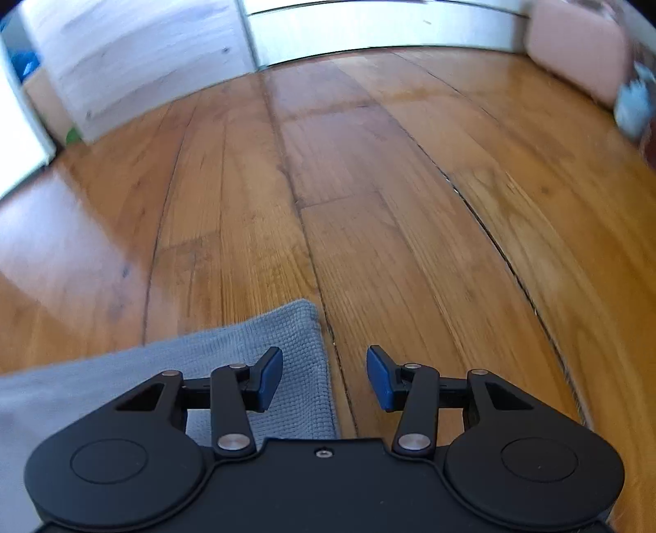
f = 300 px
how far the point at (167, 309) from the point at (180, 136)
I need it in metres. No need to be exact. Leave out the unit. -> 0.30
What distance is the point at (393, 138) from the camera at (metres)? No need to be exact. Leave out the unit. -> 0.28
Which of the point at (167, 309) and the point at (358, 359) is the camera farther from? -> point at (167, 309)
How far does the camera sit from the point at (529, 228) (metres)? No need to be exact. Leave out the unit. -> 0.20
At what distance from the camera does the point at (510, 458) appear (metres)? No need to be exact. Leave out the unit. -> 0.05
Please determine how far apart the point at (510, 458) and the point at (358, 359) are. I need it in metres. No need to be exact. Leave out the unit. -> 0.12
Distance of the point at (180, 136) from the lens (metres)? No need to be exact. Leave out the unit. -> 0.37
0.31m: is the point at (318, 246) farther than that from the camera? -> nope
